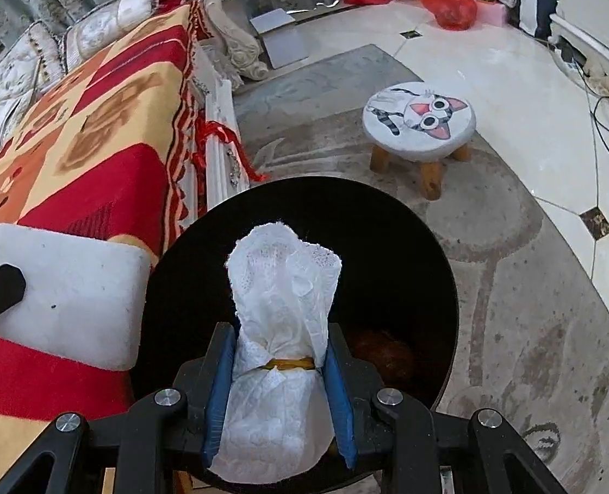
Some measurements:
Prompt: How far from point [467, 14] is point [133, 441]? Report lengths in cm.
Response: 175.0 cm

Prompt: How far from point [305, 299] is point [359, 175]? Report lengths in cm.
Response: 80.4 cm

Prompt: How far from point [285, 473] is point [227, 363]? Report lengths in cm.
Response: 4.0 cm

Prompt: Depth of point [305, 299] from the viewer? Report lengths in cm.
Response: 9.4 cm

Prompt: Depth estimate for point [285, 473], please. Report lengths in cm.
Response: 8.7 cm

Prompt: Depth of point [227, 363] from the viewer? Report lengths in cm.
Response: 9.9 cm

